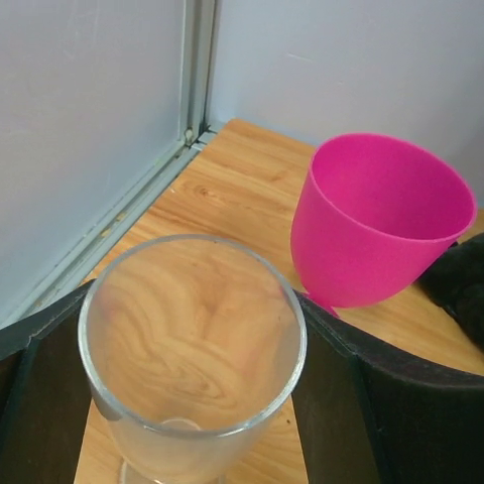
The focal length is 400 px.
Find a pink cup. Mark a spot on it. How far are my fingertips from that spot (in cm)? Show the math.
Where the fingertips would meet: pixel (191, 294), depth ~ 14.9 cm
Pink cup: pixel (383, 207), depth ~ 24.8 cm
Forward = object depth - fingertip depth = 24.8 - 14.9 = 9.9 cm
Right of the fingertips ~ 12.1 cm
Down from the fingertips ~ -4.3 cm
Straight-line distance = sqrt(forward**2 + right**2 + down**2) = sqrt(9.9**2 + 12.1**2 + (-4.3)**2) = 16.2 cm
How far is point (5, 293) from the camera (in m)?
0.35
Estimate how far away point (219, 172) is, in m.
0.45
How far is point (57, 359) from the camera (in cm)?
9.9
